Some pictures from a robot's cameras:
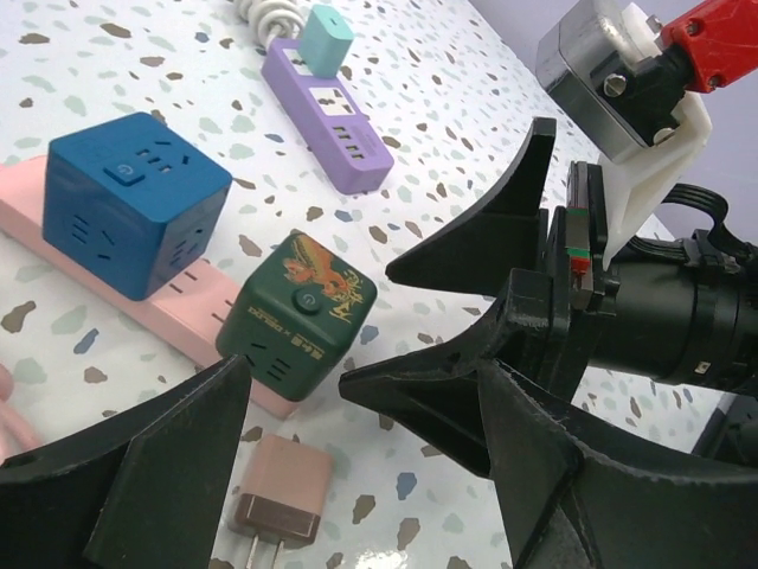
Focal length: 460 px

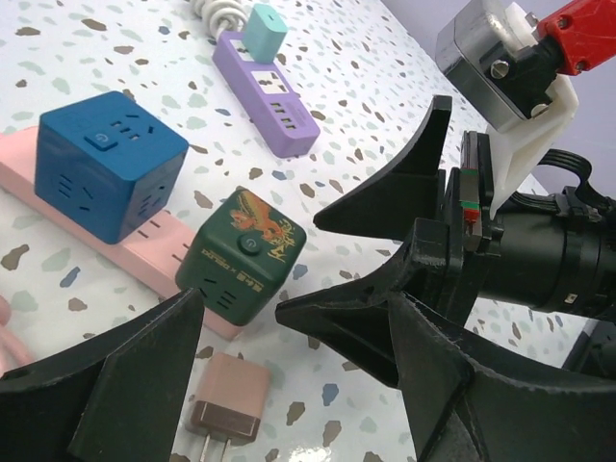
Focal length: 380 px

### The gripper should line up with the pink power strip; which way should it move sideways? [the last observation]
Left

